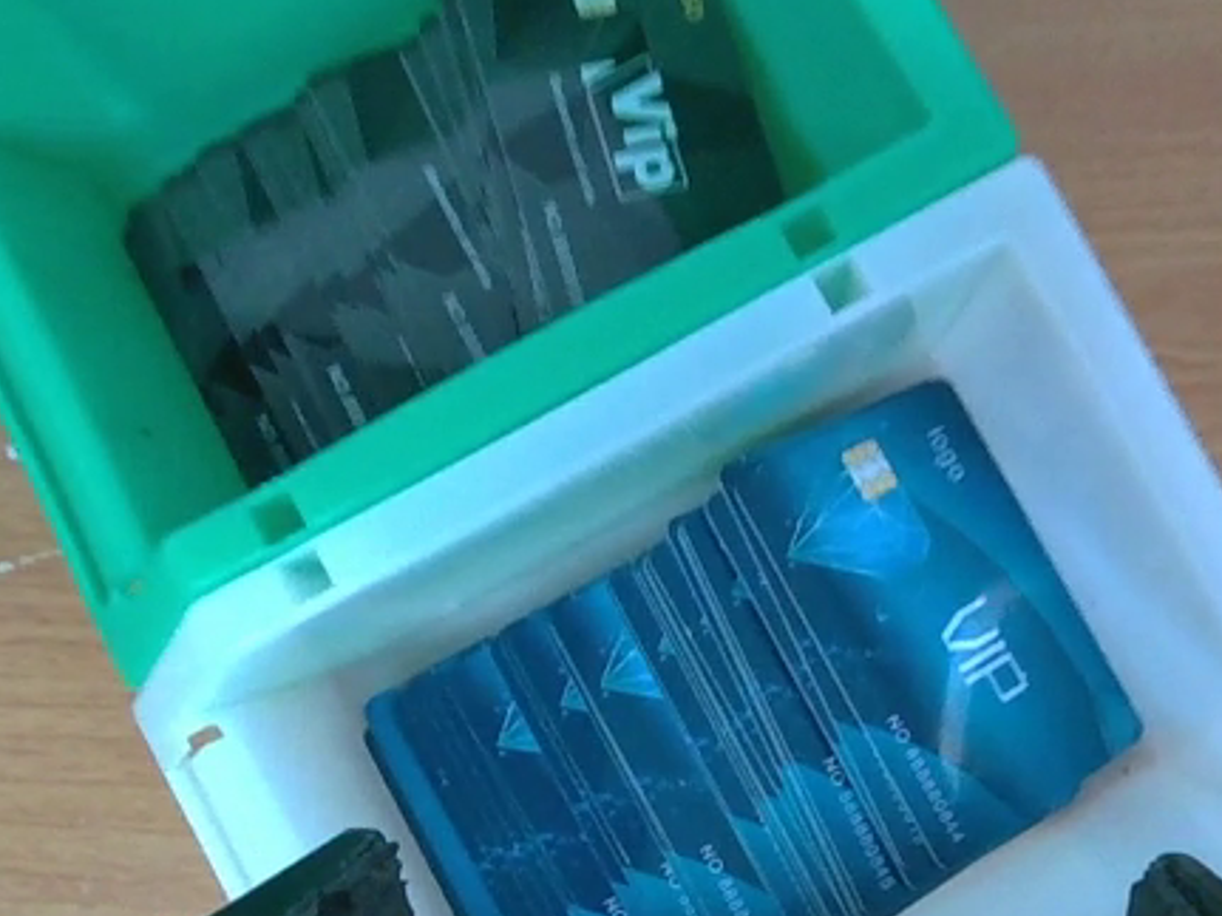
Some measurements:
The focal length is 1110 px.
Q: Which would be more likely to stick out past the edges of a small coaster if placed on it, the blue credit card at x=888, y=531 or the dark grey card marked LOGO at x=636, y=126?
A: the blue credit card
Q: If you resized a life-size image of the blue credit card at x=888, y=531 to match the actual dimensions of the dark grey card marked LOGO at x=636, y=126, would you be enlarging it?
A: no
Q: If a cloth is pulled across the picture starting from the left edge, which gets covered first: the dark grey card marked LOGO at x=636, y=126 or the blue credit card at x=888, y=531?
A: the dark grey card marked LOGO
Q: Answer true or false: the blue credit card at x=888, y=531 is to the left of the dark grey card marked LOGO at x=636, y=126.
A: false
